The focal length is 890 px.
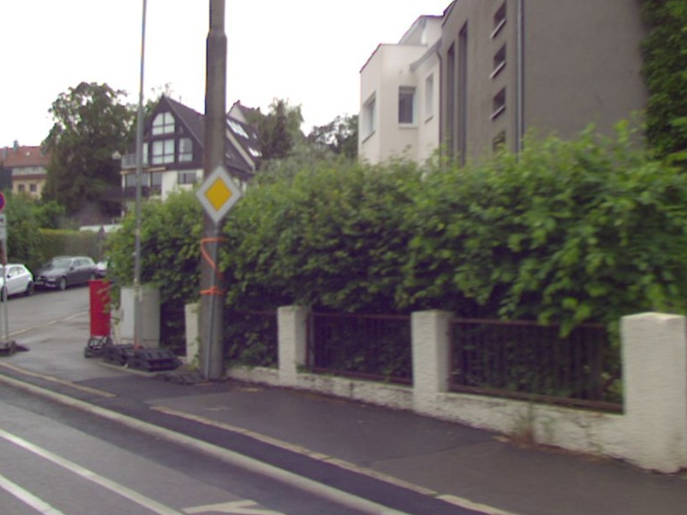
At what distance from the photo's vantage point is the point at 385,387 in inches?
378

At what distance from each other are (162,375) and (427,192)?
15.7 ft

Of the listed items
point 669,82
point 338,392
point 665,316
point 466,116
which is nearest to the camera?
point 665,316

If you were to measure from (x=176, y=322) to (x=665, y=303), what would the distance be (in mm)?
8026

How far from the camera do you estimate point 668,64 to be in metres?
16.7

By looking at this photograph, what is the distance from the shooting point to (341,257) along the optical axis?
32.8ft

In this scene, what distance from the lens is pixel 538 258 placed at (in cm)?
799

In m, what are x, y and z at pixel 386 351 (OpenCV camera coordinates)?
(0.47, 1.04, 10.22)

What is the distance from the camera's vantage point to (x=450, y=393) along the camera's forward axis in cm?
900

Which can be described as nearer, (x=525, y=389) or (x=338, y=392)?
(x=525, y=389)

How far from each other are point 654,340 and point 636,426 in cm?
68

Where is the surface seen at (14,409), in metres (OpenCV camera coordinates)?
(-3.72, 1.68, 9.76)

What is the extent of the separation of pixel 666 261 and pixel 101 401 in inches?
246

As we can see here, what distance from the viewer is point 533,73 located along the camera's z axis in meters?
16.9

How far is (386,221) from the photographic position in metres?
9.79

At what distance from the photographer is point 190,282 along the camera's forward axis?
13.3m

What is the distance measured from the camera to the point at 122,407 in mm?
9758

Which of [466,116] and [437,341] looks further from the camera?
[466,116]

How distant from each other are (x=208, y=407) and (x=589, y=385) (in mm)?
4010

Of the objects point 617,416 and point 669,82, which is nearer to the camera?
point 617,416

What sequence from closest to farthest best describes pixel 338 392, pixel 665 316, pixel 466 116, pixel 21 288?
pixel 665 316, pixel 338 392, pixel 466 116, pixel 21 288

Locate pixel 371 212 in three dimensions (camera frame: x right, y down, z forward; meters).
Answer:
(0.28, -0.46, 9.46)

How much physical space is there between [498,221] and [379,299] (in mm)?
2048
